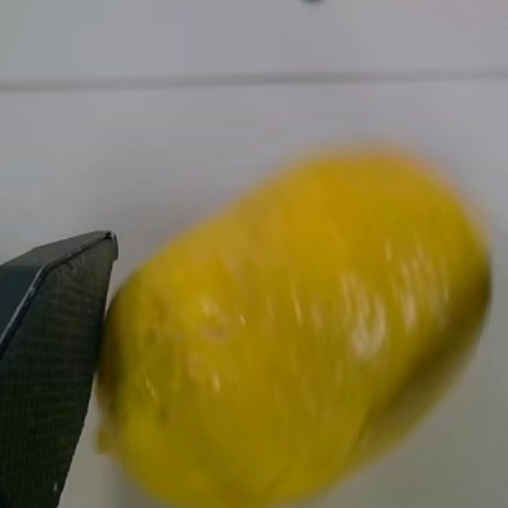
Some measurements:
camera to the lemon-like fruit at pixel (282, 341) distance pls
[millimetres]
Answer: 80
How much is the width of the lemon-like fruit at pixel (282, 341), in millimetres?
Answer: 43
What size is the lemon-like fruit at pixel (282, 341) along its longest edge, in millimetres?
Answer: 67
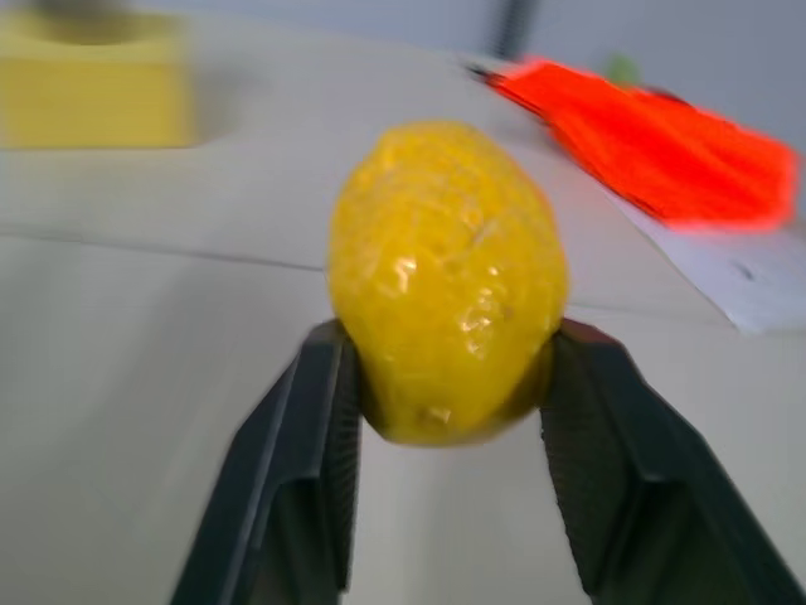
camera to the lemon-like fruit at pixel (448, 274) distance pls
[millimetres]
Answer: 74
